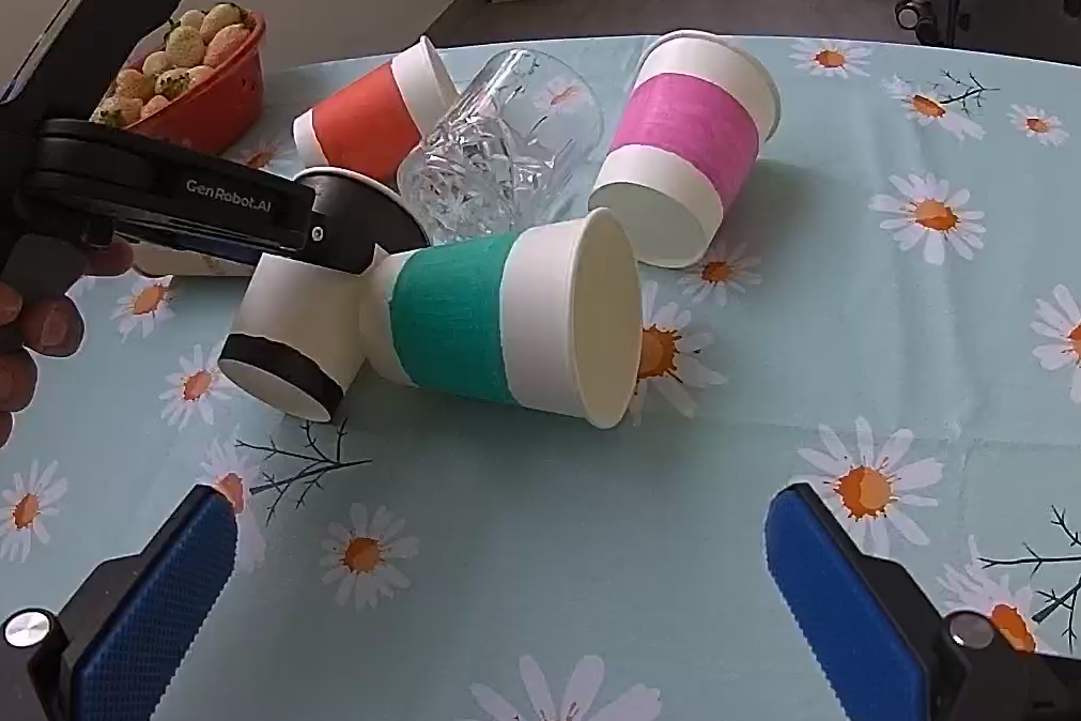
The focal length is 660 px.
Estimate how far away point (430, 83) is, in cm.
33.5
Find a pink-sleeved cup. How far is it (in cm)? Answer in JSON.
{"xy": [703, 106], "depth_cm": 25.7}
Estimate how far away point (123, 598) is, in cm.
7.5
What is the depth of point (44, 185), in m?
0.14
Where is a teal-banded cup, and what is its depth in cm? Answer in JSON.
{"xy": [530, 319], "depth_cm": 20.4}
